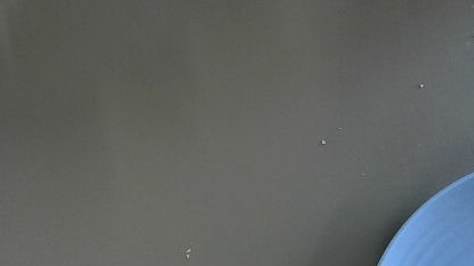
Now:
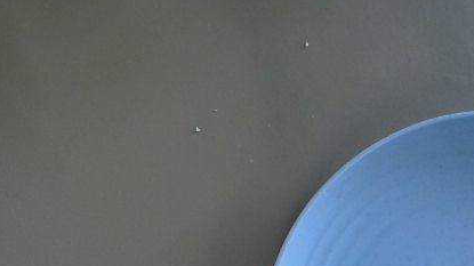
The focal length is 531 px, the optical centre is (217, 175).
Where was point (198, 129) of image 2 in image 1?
[323, 142]
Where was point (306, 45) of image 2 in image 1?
[421, 86]
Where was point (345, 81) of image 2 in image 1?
[449, 120]
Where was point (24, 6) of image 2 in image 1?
[197, 24]
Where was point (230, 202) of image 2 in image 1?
[340, 206]
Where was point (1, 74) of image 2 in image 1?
[171, 76]
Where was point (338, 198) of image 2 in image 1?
[436, 213]
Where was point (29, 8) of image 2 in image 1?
[201, 26]
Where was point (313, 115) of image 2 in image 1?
[419, 144]
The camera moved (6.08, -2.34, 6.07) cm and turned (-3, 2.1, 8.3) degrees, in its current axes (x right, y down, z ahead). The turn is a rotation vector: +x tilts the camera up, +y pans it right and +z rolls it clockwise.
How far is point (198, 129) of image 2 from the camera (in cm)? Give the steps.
Same point in image 1: (323, 142)
Lens distortion: small
Without the rotation = (323, 142) rotated by (3, -2.1, -8.3) degrees = (296, 101)
Shift in x = 296 - 198 = 98 px
Pixels from centre = 296 - 217 = 79 px
Depth = (focal length * move right - pixels from centre * move ahead) / shift = (531 * 6.08 - 79 * 6.07) / 98 = (3228.48 - 479.53) / 98 = 2748.95 / 98 = 28.1 cm
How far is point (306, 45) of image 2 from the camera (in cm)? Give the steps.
Same point in image 1: (421, 86)
Lens distortion: small
Without the rotation = (421, 86) rotated by (3, -2.1, -8.3) degrees = (384, 31)
Shift in x = 384 - 306 = 78 px
Pixels from centre = 384 - 217 = 167 px
Depth = (focal length * move right - pixels from centre * move ahead) / shift = (531 * 6.08 - 167 * 6.07) / 78 = (3228.48 - 1013.69) / 78 = 2214.79 / 78 = 28.4 cm
